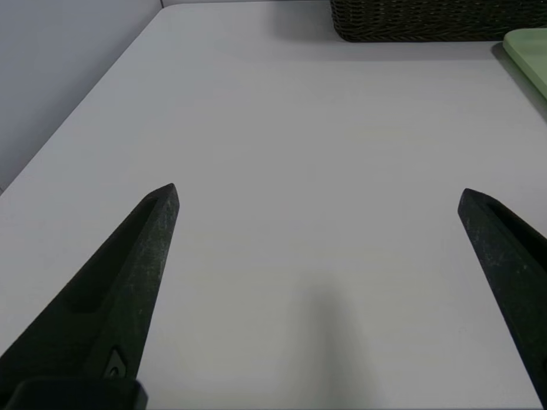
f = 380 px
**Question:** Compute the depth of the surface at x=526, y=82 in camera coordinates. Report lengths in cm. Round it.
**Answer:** 34 centimetres

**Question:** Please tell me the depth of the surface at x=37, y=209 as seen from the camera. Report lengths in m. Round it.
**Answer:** 0.26 metres

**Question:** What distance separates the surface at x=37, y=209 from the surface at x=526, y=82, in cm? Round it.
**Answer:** 42 centimetres

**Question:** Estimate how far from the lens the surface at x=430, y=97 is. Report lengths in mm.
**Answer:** 335 millimetres

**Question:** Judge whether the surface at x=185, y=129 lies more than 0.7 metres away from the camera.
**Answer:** no

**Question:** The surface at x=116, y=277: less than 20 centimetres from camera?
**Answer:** yes

